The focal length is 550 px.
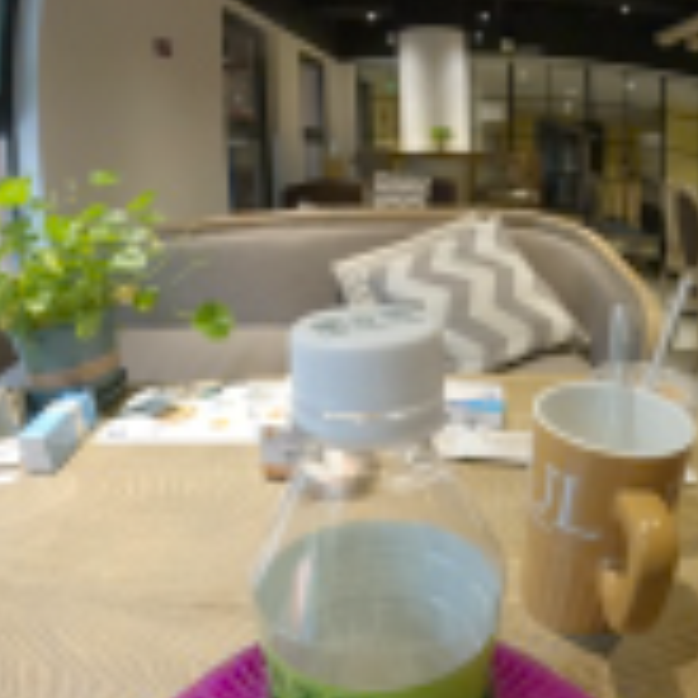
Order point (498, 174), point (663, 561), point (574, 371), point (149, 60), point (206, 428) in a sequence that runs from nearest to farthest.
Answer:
point (663, 561) < point (206, 428) < point (574, 371) < point (149, 60) < point (498, 174)

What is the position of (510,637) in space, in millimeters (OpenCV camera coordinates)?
(92, 163, 276)

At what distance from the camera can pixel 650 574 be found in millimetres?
194

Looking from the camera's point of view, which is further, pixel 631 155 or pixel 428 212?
pixel 631 155

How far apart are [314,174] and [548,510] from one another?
5.855 meters

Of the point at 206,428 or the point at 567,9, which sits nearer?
the point at 206,428

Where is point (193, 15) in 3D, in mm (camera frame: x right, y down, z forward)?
(-976, -2096, 2862)

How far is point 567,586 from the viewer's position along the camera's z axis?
0.855 feet

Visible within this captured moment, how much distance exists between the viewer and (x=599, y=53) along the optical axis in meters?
5.022

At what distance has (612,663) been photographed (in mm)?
246

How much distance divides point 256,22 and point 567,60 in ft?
11.258

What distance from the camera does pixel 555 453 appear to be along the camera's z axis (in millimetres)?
250

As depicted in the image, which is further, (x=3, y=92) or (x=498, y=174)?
(x=498, y=174)

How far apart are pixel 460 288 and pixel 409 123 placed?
417.8cm

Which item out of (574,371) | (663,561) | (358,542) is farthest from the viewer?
(574,371)

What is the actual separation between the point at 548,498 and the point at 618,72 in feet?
22.169

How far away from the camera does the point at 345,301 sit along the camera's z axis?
1.506m

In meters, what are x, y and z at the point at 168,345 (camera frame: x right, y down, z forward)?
(-0.501, -0.020, 1.483)

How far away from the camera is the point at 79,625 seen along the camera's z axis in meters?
0.294

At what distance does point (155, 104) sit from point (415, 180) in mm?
2051

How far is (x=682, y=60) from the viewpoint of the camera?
478.7 centimetres

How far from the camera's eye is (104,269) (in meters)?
0.556

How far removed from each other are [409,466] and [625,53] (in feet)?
21.765
